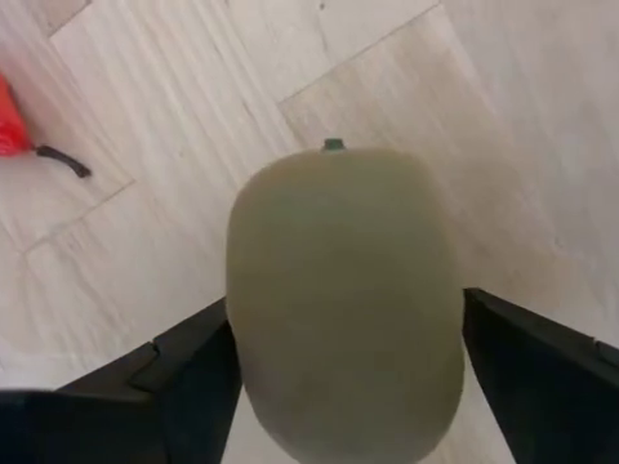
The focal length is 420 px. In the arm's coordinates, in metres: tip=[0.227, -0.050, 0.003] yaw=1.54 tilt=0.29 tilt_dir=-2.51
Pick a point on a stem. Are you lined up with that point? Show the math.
Stem: at (62, 159)
Going straight down, the gripper lands at: (353, 304)
Offset right in the picture ≈ -0.088 m
Offset up in the picture ≈ 0.039 m
Picture right, in the arm's axes = (cos(yaw), sin(yaw)) = (cos(1.54), sin(1.54)) = (0.031, 1.000)
Picture up, in the arm's axes = (-sin(yaw), cos(yaw)) = (-1.000, 0.031)
Move = offset right × picture right + offset up × picture up = -0.088 × (0.031, 1.000) + 0.039 × (-1.000, 0.031) = (-0.042, -0.087) m
Target = tip + move = (0.227, -0.050) + (-0.042, -0.087) = (0.185, -0.137) m
Distance to move = √((-0.042)² + (-0.087)²) = 0.097 m
Lined up (within 0.02 m)? 0.097 ≥ 0.02, so no
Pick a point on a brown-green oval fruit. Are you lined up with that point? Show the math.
Brown-green oval fruit: at (343, 297)
Going straight down, the gripper lands at: (353, 304)
Offset right in the picture ≈ 0.001 m
Offset up in the picture ≈ 0.011 m
Picture right, in the arm's axes = (cos(yaw), sin(yaw)) = (cos(1.54), sin(1.54)) = (0.031, 1.000)
Picture up, in the arm's axes = (-sin(yaw), cos(yaw)) = (-1.000, 0.031)
Move = offset right × picture right + offset up × picture up = 0.001 × (0.031, 1.000) + 0.011 × (-1.000, 0.031) = (-0.011, 0.001) m
Target = tip + move = (0.227, -0.050) + (-0.011, 0.001) = (0.216, -0.049) m
Distance to move = √((-0.011)² + 0.001²) = 0.011 m
Lined up (within 0.02 m)? 0.011 < 0.02, so yes
